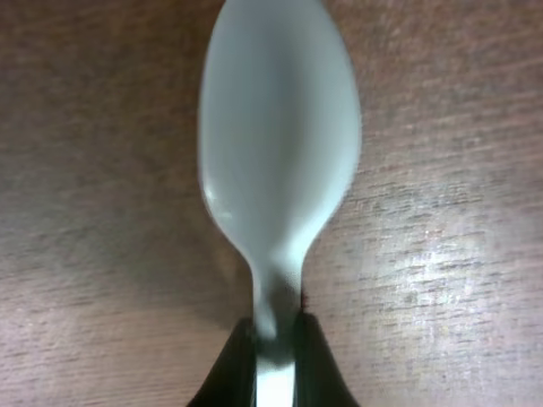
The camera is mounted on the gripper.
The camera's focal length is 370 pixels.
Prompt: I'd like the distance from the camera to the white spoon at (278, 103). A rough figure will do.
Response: About 3 inches.

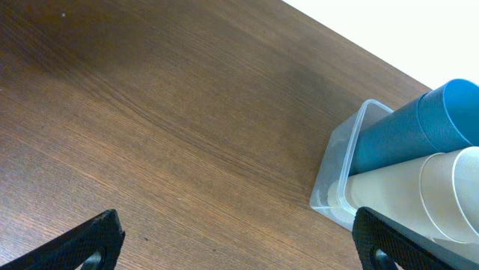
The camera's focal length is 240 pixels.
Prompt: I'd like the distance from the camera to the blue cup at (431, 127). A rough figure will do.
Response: About 10 inches.

